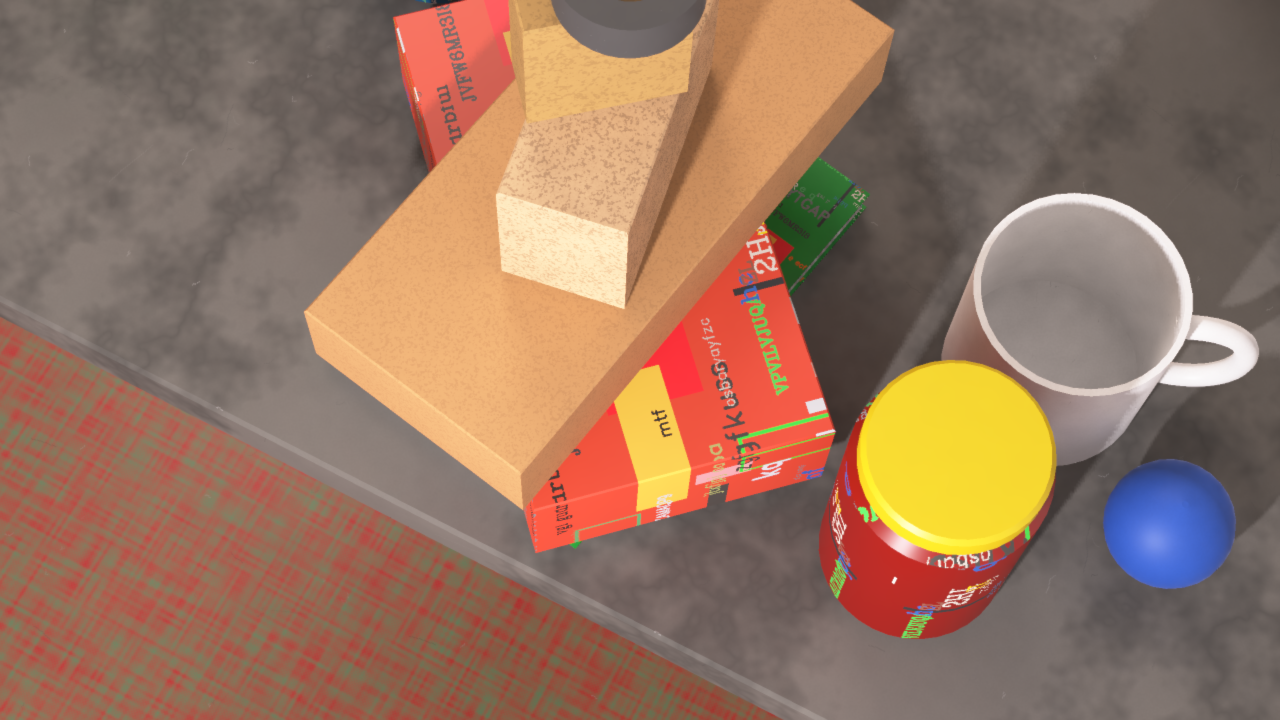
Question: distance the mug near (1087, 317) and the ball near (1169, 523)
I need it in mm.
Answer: Straight line: 121 millimeters.

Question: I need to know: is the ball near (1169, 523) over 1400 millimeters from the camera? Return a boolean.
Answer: False

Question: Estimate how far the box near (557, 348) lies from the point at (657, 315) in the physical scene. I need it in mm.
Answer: Looks like 42 millimeters.

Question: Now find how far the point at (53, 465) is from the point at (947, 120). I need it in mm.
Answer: approx 1068 millimeters

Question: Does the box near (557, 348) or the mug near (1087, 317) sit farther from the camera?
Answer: It would be the mug.

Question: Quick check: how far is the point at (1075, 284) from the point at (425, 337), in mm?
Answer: Just about 308 millimeters.

